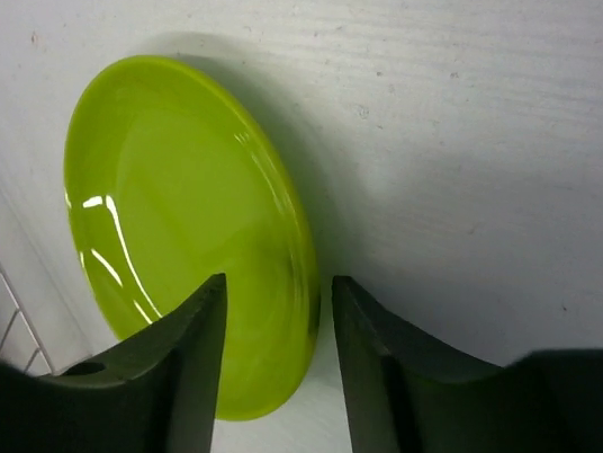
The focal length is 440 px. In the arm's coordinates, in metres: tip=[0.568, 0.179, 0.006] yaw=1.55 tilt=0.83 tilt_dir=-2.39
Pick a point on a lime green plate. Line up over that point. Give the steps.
Lime green plate: at (179, 187)
Spot straight below the gripper: (287, 280)
Offset right in the image ≈ -0.055 m
Offset up in the image ≈ 0.026 m
Image right, in the arm's axes = (cos(yaw), sin(yaw)) = (cos(1.55), sin(1.55)) = (0.021, 1.000)
Image up, in the arm's axes = (-sin(yaw), cos(yaw)) = (-1.000, 0.021)
Move = offset right × image right + offset up × image up = -0.055 × (0.021, 1.000) + 0.026 × (-1.000, 0.021) = (-0.027, -0.054) m
Target = tip + move = (0.568, 0.179) + (-0.027, -0.054) = (0.541, 0.125) m
Length of the move = √((-0.027)² + (-0.054)²) = 0.060 m
Lined up before the move (within 0.02 m)? 0.060 ≥ 0.02, so no
